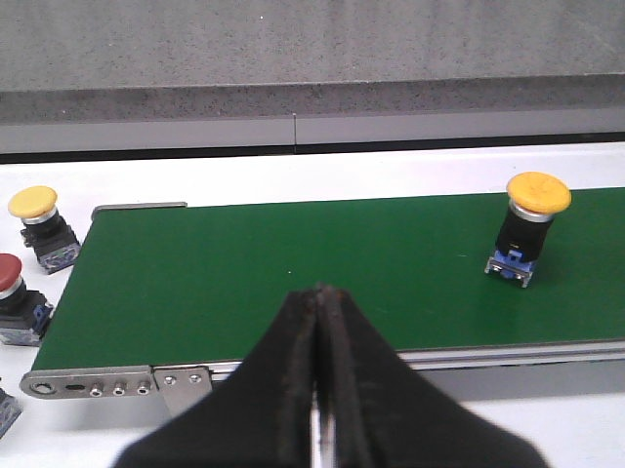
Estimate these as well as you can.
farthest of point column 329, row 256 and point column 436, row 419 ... point column 329, row 256
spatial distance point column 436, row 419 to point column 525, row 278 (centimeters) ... 30.5
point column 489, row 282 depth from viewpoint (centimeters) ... 34.7
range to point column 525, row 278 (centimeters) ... 34.0
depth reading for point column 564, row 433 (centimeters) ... 33.5
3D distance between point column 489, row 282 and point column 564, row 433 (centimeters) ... 11.4
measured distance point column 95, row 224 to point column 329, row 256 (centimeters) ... 19.5
